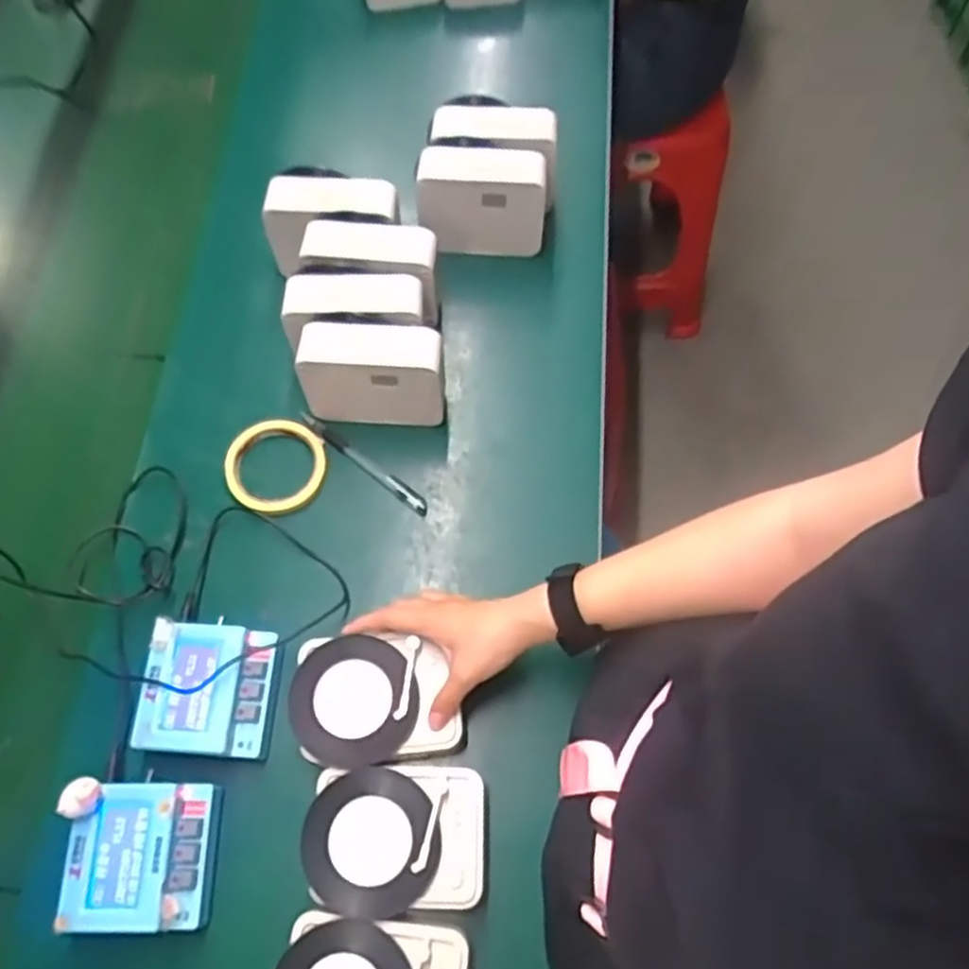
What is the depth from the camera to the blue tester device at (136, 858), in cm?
55.9
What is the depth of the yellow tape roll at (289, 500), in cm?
70.0
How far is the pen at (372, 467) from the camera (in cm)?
70.7
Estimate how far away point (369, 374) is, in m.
0.66
